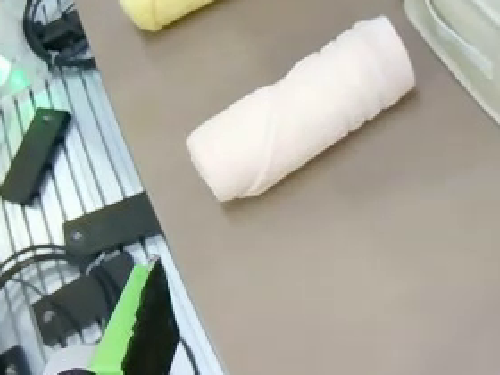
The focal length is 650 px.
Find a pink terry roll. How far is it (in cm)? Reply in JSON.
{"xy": [275, 129], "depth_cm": 56.5}
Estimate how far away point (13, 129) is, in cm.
91.3
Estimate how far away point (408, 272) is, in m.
0.541
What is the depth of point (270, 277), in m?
0.563
